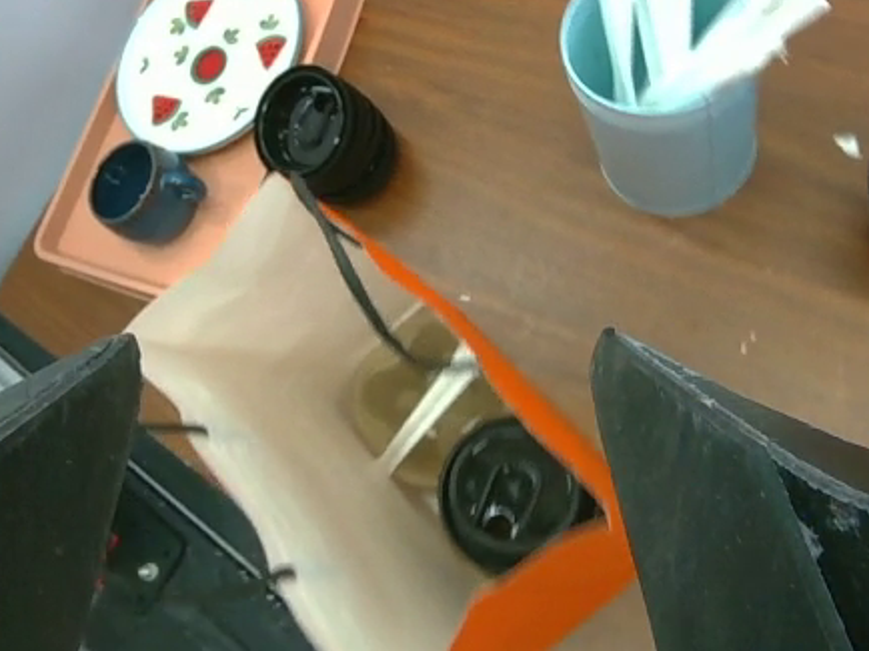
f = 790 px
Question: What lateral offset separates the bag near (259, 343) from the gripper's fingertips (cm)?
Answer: My estimate is 5.9 cm to the left.

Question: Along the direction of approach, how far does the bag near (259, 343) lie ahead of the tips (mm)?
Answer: I'd say 154 mm.

